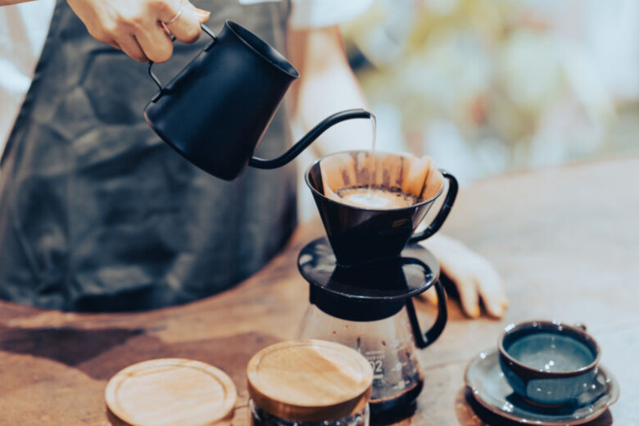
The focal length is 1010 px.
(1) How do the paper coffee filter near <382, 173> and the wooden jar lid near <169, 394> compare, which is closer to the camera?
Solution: wooden jar lid
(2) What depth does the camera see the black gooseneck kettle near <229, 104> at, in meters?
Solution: 0.85
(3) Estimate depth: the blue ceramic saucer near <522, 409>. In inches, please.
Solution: 37
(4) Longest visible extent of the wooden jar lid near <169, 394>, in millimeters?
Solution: 104
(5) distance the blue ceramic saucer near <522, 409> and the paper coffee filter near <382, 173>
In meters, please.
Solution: 0.25
